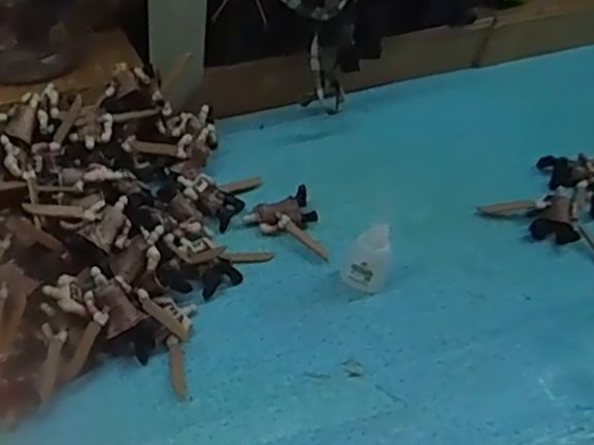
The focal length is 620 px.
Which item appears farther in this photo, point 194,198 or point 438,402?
point 194,198

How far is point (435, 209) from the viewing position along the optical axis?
24.17 inches

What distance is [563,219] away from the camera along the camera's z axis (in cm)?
60.0

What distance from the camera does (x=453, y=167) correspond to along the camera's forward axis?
0.677 metres

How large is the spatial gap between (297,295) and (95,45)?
0.318 metres

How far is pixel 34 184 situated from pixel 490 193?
0.422 meters

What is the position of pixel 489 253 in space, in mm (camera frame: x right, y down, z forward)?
(160, 29, 576)

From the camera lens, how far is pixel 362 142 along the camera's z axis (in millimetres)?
658

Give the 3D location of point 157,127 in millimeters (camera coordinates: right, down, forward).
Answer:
(-133, -90, 584)

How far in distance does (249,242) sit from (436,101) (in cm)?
32.0

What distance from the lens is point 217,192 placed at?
0.541 m

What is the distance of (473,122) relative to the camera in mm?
732

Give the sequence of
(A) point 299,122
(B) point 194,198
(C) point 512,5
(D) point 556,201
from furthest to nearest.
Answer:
(C) point 512,5
(A) point 299,122
(D) point 556,201
(B) point 194,198

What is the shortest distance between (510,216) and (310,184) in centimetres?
18.4

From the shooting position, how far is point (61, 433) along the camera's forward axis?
0.389m

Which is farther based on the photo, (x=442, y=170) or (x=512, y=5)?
(x=512, y=5)

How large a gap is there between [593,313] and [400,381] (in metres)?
0.182

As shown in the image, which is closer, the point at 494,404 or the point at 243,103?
the point at 494,404

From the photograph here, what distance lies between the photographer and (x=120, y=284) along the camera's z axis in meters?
0.425

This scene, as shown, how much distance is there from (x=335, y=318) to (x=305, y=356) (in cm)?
4.4

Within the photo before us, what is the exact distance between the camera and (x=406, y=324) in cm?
50.4

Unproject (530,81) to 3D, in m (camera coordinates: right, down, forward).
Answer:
(0.266, -0.162, 0.818)

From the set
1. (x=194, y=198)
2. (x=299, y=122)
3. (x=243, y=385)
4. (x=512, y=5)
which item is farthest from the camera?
(x=512, y=5)
